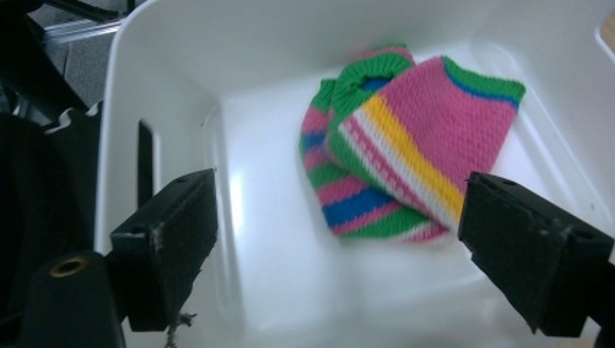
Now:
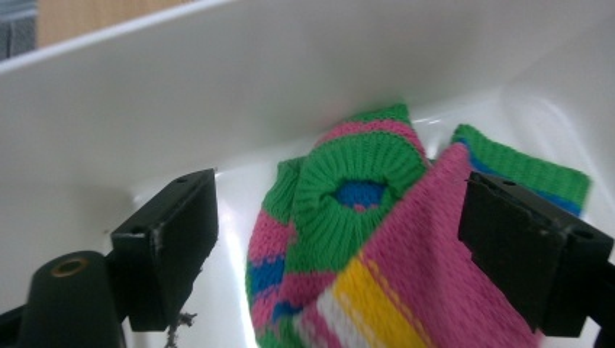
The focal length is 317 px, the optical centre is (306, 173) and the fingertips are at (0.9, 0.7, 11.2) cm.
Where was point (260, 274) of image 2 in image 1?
[310, 139]
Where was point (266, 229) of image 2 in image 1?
[313, 116]
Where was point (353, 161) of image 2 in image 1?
[371, 67]
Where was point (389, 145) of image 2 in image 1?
[394, 57]
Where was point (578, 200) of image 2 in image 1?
[517, 97]
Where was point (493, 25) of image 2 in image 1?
out of view
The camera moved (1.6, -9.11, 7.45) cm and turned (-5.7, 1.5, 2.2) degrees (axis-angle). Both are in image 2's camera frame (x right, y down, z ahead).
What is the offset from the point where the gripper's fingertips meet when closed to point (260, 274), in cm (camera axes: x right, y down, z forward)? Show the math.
Match in image 1: (310, 139)
Lens distortion: small
With the camera's turn undone = (310, 139) rotated by (5.7, -1.5, -2.2) degrees = (300, 107)
Disparity in y = 107 - 274 = -167 px
Pixels from centre = 107 - 173 = -66 px
Depth = (focal length * move down - pixels from centre * move ahead) / disparity = (317 * (-9.11) - (-66) * 7.45) / (-167) = (-2887.87 - (-491.7)) / (-167) = -2396.17 / (-167) = 14.3 cm
Right of the camera = (x - centre x) * depth / focal length = (260 - 306) * 14.3 / 317 = -2.1 cm
Down from the camera = (y - centre y) * depth / focal length = (274 - 173) * 14.3 / 317 = 4.6 cm
From the fingertips = (right, down, depth) - fingertips = (-2.1, 4.6, 14.3) - (0.9, 0.7, 11.2) = (-3.0, 3.9, 3.1) cm
Is that point where the fingertips would close? no
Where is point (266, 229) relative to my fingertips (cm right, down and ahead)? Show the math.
Match in image 1: (313, 116)
Lens distortion: small
With the camera's turn undone = (313, 116) rotated by (5.7, -1.5, -2.2) degrees = (302, 83)
Disparity in y = 83 - 229 = -146 px
Pixels from centre = 83 - 173 = -90 px
Depth = (focal length * move down - pixels from centre * move ahead) / disparity = (317 * (-9.11) - (-90) * 7.45) / (-146) = (-2887.87 - (-670.5)) / (-146) = -2217.37 / (-146) = 15.2 cm
Right of the camera = (x - centre x) * depth / focal length = (266 - 306) * 15.2 / 317 = -1.9 cm
Down from the camera = (y - centre y) * depth / focal length = (229 - 173) * 15.2 / 317 = 2.7 cm
From the fingertips = (right, down, depth) - fingertips = (-1.9, 2.7, 15.2) - (0.9, 0.7, 11.2) = (-2.8, 2.0, 4.0) cm
Is that point where the fingertips would close? no
